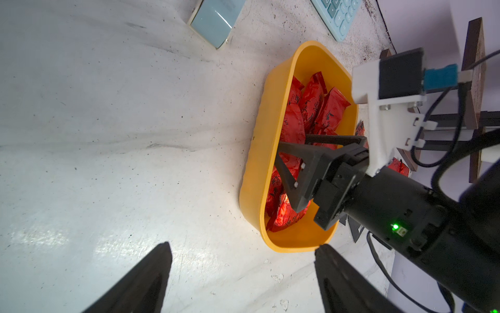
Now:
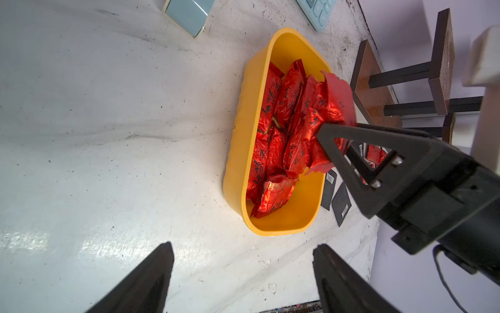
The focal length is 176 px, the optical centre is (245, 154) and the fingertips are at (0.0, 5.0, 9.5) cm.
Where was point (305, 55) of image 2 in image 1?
[326, 67]
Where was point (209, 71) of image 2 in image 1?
[229, 81]
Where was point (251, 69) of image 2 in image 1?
[271, 81]
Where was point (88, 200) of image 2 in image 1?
[109, 208]
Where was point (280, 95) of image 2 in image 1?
[300, 107]
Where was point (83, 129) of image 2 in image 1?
[108, 138]
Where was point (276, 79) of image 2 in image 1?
[296, 91]
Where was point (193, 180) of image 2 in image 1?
[209, 191]
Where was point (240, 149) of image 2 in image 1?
[261, 157]
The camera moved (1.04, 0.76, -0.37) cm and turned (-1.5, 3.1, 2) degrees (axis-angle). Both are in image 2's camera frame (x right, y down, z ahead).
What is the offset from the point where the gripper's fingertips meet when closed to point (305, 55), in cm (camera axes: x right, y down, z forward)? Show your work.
Match in image 1: (326, 67)
Lens distortion: small
Corrected for the turn = (326, 67) rotated by (1.5, -3.1, -2) degrees = (313, 61)
Shift in x = 313 - 305 = 8 px, too small to triangulate
Depth by eye ~ 25.7 cm
Right of the camera ~ 8.7 cm
Down from the camera ~ -13.5 cm
From the fingertips = (right, down, depth) - fingertips = (8.7, -13.5, 25.7) - (0.0, 5.0, 9.5) = (8.7, -18.5, 16.2) cm
Is that point where the fingertips would close? no
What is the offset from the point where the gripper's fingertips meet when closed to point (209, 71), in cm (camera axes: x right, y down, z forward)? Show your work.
Match in image 1: (229, 81)
Lens distortion: small
Corrected for the turn = (229, 81) rotated by (1.5, -3.1, -2) degrees = (216, 76)
Shift in x = 216 - 209 = 7 px, too small to triangulate
Depth by eye ~ 22.6 cm
Right of the camera ~ -4.6 cm
Down from the camera ~ -10.0 cm
From the fingertips = (right, down, depth) - fingertips = (-4.6, -10.0, 22.6) - (0.0, 5.0, 9.5) = (-4.6, -15.0, 13.1) cm
Is that point where the fingertips would close? no
